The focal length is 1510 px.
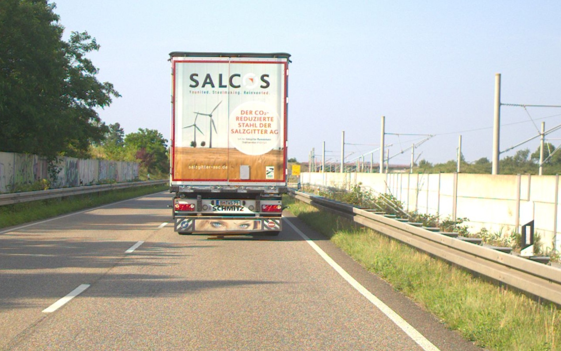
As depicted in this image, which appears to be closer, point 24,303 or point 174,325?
point 174,325

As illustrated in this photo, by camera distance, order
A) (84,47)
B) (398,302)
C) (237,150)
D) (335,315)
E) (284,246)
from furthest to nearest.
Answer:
(84,47)
(237,150)
(284,246)
(398,302)
(335,315)

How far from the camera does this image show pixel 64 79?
65.1 meters

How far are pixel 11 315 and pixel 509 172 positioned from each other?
1906 inches

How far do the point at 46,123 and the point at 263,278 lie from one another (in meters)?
42.0

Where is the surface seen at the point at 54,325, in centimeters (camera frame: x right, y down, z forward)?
(-219, 144, 1460)

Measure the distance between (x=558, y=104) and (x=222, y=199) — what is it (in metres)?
33.0

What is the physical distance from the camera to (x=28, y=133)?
2503 inches

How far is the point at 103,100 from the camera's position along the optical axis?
7276 centimetres

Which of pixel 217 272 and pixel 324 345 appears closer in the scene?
pixel 324 345

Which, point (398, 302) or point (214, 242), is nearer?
point (398, 302)

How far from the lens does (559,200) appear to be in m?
55.4

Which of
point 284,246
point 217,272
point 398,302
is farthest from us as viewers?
point 284,246

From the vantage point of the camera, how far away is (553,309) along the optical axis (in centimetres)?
1515

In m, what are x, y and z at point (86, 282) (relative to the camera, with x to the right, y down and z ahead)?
(-2.63, 1.44, 20.42)

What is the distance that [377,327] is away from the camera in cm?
1483

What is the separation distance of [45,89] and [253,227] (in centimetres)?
3237

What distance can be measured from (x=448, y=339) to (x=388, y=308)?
3180mm

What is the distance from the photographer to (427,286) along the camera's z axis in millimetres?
18752

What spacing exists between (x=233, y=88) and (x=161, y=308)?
51.5 ft

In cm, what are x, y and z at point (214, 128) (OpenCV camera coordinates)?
(-140, -98, 3187)

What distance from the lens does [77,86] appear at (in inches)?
2741

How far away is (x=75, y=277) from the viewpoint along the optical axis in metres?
21.3
